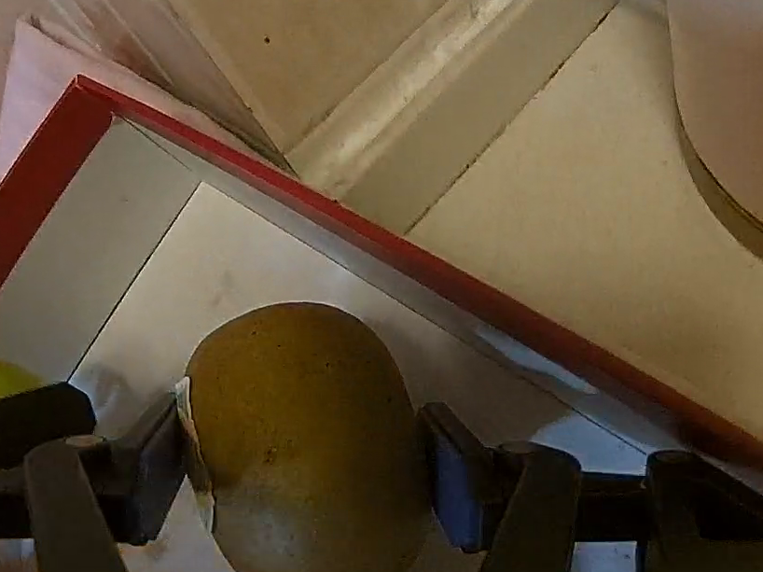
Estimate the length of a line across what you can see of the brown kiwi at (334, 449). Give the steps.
Real size ≈ 4.3 cm
Opposite edges: (190, 478), (425, 432)
Apparent size = √((425 - 190)² + (478 - 432)²) = 239 px
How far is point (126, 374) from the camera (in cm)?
22.6
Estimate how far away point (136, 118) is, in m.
0.196
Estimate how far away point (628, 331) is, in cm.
21.2
